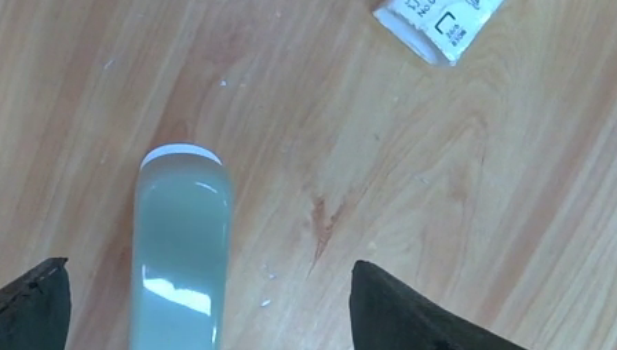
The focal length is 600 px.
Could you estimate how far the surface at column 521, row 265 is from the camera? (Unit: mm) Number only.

245

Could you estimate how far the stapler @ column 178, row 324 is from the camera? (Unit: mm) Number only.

169

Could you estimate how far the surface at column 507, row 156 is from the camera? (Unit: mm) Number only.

238

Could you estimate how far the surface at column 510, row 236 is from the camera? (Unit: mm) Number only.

242

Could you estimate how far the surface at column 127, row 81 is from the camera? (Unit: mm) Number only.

203

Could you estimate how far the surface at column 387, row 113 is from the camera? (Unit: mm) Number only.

226

